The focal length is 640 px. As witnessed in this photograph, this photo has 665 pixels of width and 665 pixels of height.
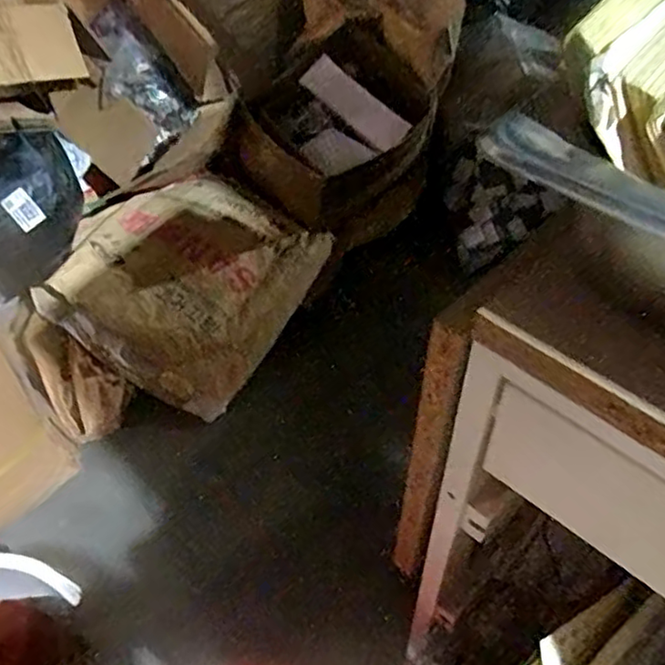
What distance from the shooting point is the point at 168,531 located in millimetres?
1050

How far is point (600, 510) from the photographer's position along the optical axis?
27.3cm

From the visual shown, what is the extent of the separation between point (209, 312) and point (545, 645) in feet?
2.821

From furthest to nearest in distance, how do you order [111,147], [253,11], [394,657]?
1. [253,11]
2. [111,147]
3. [394,657]

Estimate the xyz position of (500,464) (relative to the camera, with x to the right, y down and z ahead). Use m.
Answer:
(0.080, 0.063, 0.307)

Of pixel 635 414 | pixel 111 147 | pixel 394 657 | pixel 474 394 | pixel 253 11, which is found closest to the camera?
pixel 635 414

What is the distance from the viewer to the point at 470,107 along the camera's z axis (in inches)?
45.61

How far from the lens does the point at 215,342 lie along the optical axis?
1104 mm

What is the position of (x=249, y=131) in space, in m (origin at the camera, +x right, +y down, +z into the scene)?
(-0.160, -0.385, 1.232)

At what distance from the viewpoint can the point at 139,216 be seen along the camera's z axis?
118.8 centimetres

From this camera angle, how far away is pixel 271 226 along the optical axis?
1204mm

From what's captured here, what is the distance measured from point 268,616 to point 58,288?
626mm

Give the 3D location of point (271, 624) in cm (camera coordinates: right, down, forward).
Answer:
(-9.7, 46.0, 101.2)

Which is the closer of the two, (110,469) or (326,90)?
(110,469)

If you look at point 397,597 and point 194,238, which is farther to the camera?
point 194,238

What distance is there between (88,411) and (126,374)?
8.2 cm

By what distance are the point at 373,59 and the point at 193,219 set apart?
462 millimetres

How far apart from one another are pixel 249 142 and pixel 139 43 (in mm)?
255

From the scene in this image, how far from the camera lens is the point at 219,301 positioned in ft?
3.689

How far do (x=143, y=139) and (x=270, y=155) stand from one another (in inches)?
9.23

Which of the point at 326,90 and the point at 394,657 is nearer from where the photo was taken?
the point at 394,657

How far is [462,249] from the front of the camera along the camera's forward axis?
4.083 feet

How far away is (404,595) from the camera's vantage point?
103.7cm
